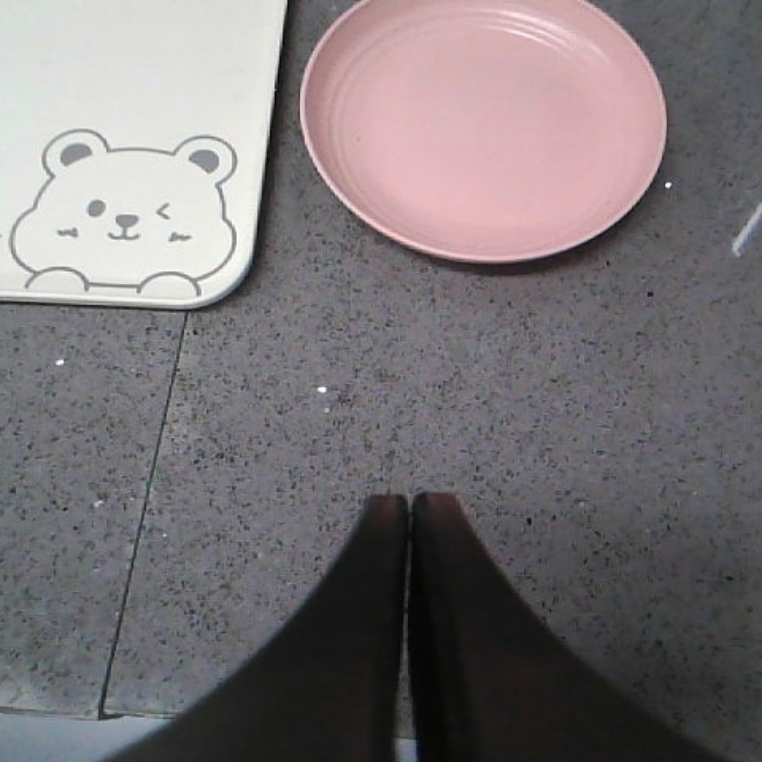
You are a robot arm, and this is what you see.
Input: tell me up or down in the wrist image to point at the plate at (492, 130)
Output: Looks like up.
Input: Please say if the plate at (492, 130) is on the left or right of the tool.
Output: Right, that's it.
